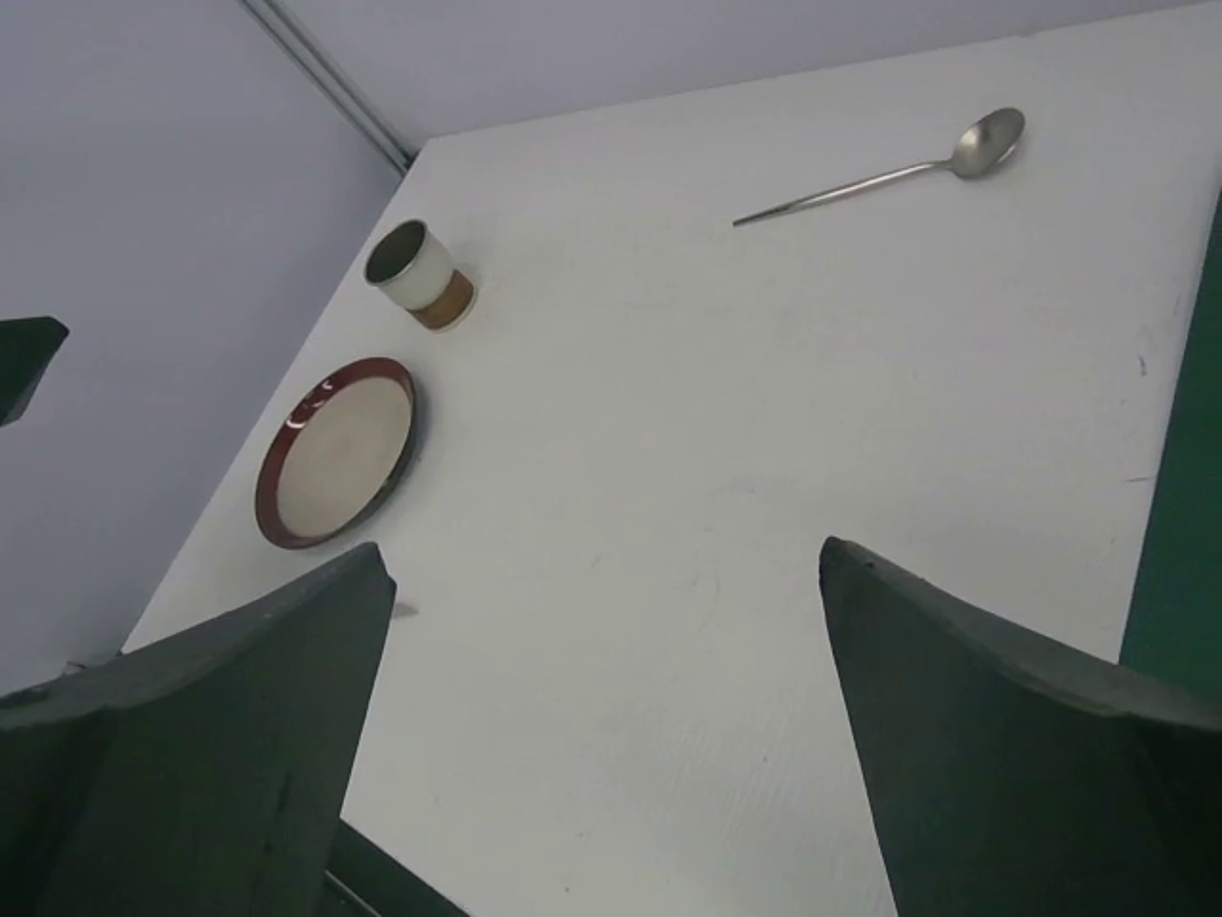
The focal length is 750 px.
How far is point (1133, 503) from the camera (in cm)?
36.9
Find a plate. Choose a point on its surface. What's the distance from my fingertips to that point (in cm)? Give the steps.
Where the fingertips would meet: at (606, 557), depth ≈ 14.9 cm
Plate: at (340, 451), depth ≈ 71.1 cm
Ahead = object depth - fingertip depth = 71.1 - 14.9 = 56.2 cm
Right of the fingertips ≈ -25.9 cm
Down from the fingertips ≈ -3.4 cm
Total distance = √(ahead² + right² + down²) = √(56.2² + (-25.9)² + (-3.4)²) = 62.0 cm
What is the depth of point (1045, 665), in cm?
8.5
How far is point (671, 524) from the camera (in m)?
0.50
